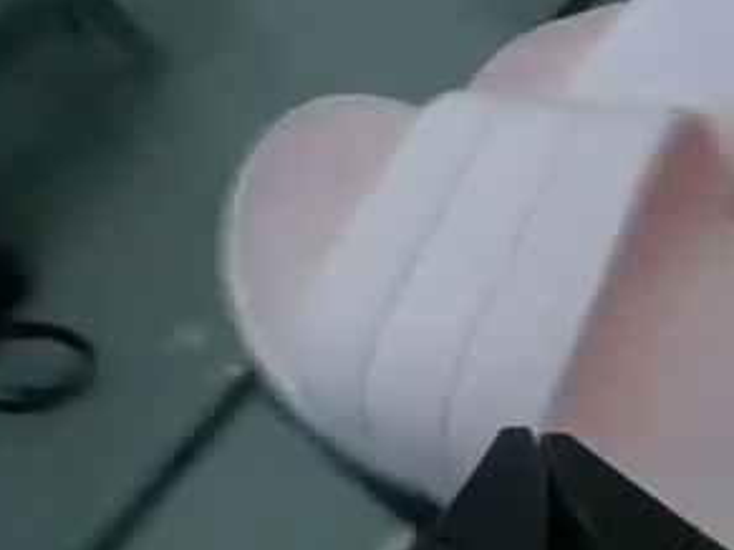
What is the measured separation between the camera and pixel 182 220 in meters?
2.036

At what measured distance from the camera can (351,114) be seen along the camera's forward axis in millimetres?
249

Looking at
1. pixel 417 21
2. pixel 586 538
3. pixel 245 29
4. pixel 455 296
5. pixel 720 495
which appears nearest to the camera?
pixel 586 538

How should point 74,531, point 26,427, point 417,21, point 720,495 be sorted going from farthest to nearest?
point 417,21 > point 26,427 > point 74,531 > point 720,495

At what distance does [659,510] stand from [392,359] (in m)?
0.112

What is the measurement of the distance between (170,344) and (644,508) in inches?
70.65

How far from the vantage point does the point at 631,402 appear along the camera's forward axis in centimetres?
17.2

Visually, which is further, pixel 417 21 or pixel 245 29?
pixel 245 29

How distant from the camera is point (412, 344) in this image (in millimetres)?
185

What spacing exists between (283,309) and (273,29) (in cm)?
223.3

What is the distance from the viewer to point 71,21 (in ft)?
8.998

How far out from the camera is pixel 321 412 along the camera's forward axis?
201 mm

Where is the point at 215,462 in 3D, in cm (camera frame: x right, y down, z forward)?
(-28.3, 35.8, 157.1)

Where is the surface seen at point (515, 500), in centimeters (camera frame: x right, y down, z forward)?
(1.5, 2.3, 8.0)

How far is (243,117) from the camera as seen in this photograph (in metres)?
2.164

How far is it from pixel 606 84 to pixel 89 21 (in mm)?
2732

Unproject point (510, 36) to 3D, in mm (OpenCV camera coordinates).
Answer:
(334, -543, 1882)

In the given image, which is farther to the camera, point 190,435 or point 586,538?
point 190,435

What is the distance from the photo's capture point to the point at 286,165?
24.8 cm

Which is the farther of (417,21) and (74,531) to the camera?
(417,21)

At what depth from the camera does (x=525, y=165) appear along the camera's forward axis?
0.651 feet

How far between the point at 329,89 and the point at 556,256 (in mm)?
1953

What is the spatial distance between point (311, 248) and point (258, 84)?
81.33 inches
